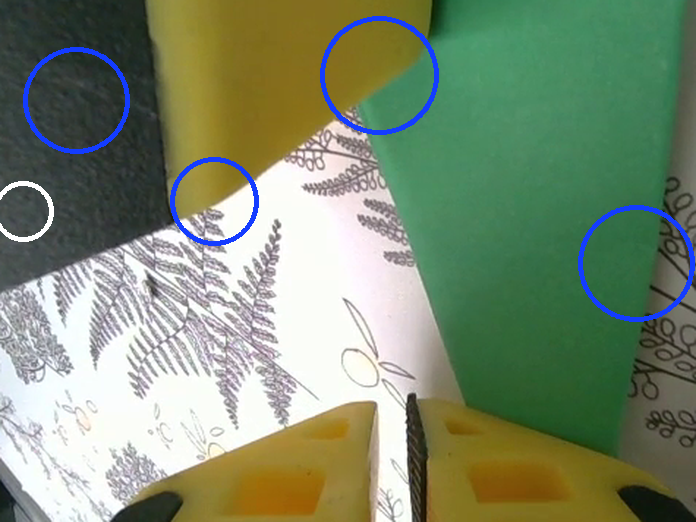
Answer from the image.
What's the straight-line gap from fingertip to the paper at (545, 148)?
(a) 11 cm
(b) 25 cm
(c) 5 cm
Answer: (c)
